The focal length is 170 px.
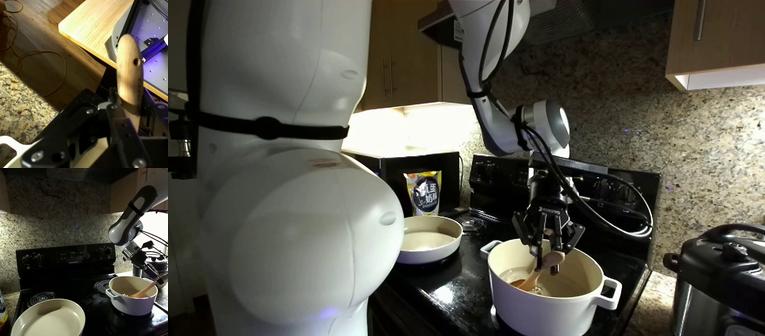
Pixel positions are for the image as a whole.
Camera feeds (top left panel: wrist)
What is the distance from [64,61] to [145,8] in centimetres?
100.7

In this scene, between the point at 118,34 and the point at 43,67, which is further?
the point at 43,67

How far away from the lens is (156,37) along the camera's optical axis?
444mm

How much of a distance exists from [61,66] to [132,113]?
1317 mm

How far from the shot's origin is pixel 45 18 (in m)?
1.66

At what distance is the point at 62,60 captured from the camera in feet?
4.81

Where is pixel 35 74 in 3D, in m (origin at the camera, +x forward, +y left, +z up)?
(1.380, 0.380, 0.071)

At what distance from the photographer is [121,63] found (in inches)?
5.42

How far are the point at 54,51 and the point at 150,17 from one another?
1.09 meters

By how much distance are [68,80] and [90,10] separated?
3.013ft

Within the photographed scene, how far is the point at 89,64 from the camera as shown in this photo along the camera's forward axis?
1.48 meters

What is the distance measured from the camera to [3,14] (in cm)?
159.0

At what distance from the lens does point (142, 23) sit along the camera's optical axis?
1.616 feet

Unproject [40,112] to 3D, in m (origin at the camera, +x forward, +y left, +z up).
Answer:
(0.386, 0.095, -0.062)

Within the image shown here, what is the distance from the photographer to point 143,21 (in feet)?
1.63

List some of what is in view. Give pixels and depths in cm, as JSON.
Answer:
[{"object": "brown wood-plank floor", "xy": [41, 70], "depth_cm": 140.4}, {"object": "light-tan wooden spoon", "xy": [129, 67], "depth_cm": 13.5}]

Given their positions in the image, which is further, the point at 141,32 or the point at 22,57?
the point at 22,57

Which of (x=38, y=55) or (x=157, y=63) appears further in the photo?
(x=38, y=55)
